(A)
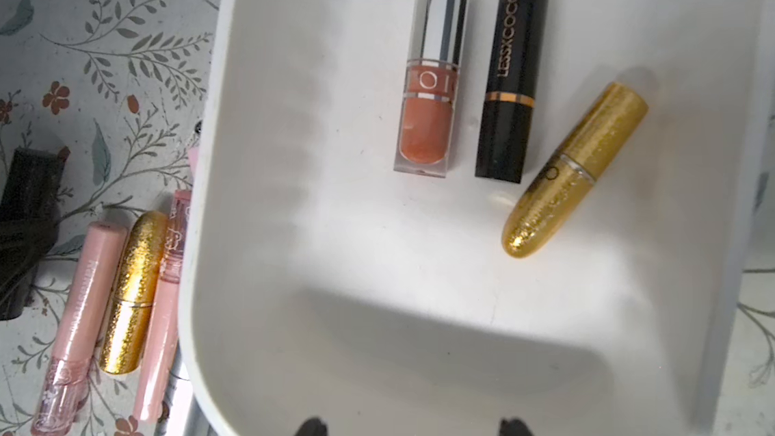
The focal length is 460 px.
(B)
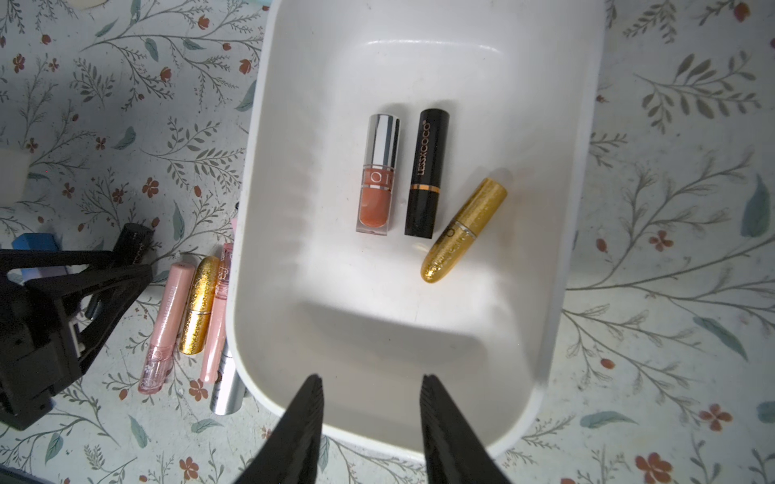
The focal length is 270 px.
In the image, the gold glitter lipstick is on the left.
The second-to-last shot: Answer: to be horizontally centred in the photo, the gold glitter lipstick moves left.
